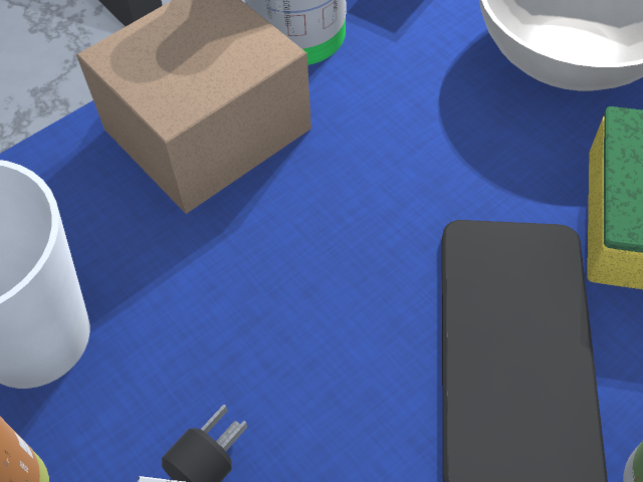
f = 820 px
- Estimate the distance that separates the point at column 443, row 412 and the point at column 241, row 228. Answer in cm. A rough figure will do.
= 15
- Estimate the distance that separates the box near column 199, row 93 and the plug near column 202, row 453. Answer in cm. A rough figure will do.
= 19
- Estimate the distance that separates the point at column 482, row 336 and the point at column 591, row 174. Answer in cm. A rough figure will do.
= 12
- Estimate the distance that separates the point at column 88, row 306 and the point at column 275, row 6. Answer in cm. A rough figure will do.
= 21
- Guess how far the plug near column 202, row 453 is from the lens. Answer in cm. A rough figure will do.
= 37
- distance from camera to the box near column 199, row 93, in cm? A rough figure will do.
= 43
